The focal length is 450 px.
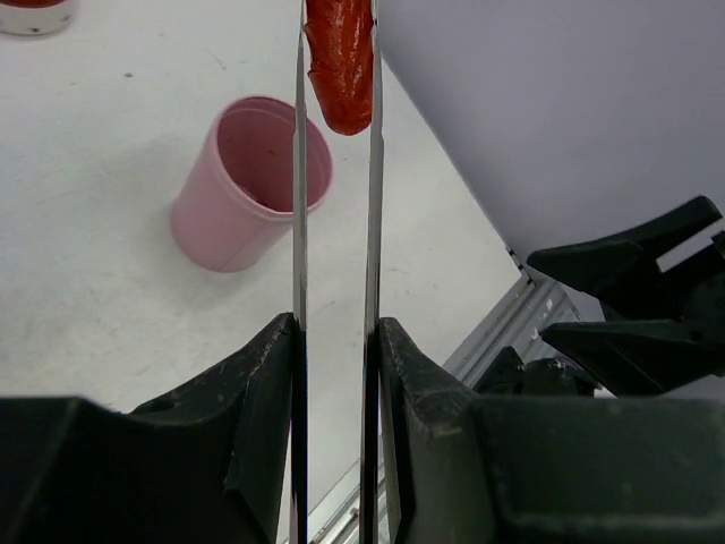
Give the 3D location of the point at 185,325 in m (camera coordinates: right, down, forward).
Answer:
(-0.163, 0.048, 0.428)

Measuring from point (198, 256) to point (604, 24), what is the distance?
56.7cm

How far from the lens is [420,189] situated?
662 mm

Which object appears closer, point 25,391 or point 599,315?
point 25,391

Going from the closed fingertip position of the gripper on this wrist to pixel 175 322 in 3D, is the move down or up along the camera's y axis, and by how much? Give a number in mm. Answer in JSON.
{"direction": "down", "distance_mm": 27}

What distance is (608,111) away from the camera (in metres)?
0.599

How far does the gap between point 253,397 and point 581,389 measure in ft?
1.677

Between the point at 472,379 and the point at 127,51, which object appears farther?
the point at 472,379

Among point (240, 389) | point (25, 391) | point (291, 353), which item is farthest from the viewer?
point (25, 391)

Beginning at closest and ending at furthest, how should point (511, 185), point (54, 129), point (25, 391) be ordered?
point (25, 391) → point (54, 129) → point (511, 185)

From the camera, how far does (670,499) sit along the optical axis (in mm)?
29

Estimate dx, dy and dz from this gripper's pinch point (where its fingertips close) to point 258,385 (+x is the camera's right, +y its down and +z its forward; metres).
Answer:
(-0.014, 0.005, -0.061)

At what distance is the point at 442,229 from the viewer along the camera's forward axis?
66.2 centimetres

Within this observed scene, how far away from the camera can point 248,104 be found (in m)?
0.369

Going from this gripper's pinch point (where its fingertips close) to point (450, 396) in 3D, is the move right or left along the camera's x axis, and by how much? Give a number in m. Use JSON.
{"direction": "right", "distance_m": 0.023}

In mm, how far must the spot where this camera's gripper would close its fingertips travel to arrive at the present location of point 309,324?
356

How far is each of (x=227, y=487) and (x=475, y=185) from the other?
0.766 m

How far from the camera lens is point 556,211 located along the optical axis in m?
0.715

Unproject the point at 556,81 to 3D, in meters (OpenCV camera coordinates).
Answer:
(0.285, -0.274, 0.619)

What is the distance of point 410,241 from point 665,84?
1.217 ft

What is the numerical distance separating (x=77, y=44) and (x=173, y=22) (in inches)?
4.57

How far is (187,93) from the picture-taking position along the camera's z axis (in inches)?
19.71

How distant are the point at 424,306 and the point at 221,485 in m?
0.552

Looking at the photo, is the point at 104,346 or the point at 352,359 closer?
the point at 104,346

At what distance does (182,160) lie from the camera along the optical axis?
0.475m

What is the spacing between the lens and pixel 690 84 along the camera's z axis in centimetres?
53.4

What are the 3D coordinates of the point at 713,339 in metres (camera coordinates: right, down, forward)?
(0.201, 0.035, 0.246)
